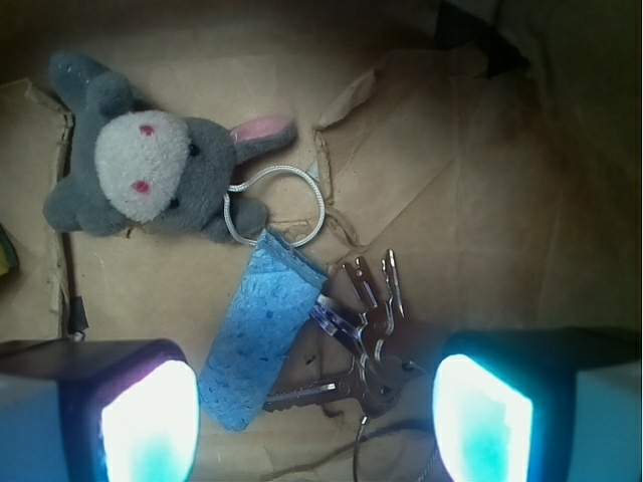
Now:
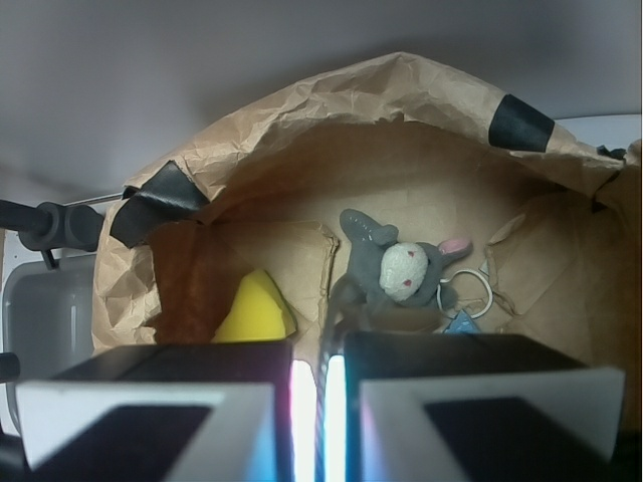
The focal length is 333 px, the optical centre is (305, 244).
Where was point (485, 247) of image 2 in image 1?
[314, 134]
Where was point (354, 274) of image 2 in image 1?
[75, 174]
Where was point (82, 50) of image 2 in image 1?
out of view
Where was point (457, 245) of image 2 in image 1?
[266, 128]
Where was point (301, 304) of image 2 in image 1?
[21, 229]
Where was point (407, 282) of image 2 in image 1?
[140, 186]
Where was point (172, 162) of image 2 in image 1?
out of view
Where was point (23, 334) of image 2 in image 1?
out of view
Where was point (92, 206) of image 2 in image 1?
out of view
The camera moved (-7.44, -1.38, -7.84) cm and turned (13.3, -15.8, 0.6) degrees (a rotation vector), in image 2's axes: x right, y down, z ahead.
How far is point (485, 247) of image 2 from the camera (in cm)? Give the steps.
In image 1: (314, 134)
Lens distortion: small
With the camera's turn undone = (314, 134) rotated by (-13.3, 15.8, -0.6) degrees = (406, 212)
Shift in x = 406 - 485 = -79 px
Pixels from centre = 406 - 305 = 101 px
Depth = (focal length · move right - pixels from centre · move ahead) / shift = (333 · (-7.44) - 101 · (-7.84)) / (-79) = (-2477.52 - (-791.84)) / (-79) = -1685.68 / (-79) = 21.3 cm
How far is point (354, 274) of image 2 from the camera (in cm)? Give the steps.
In image 1: (75, 174)
Lens distortion: too large to triangulate
Depth ≈ 20.4 cm
